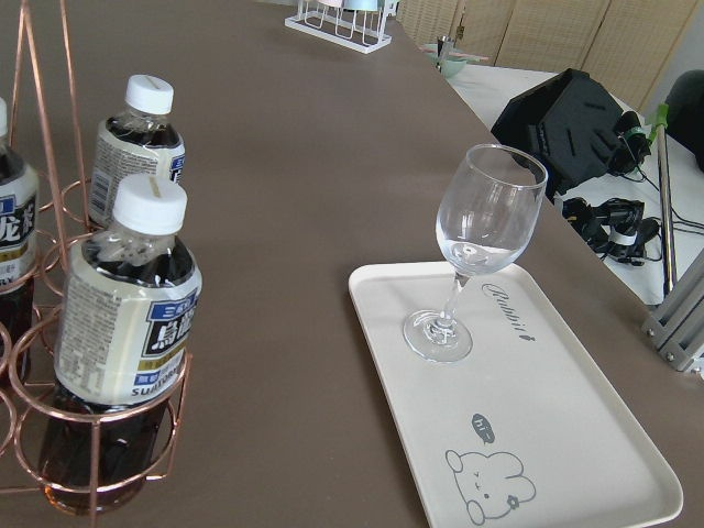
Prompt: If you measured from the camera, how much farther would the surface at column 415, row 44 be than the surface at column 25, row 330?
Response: 93.1 centimetres

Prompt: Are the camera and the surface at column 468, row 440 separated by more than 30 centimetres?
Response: yes

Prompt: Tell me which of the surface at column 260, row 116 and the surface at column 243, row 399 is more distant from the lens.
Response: the surface at column 260, row 116

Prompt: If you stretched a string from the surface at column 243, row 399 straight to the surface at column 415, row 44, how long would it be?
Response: 110.6 centimetres

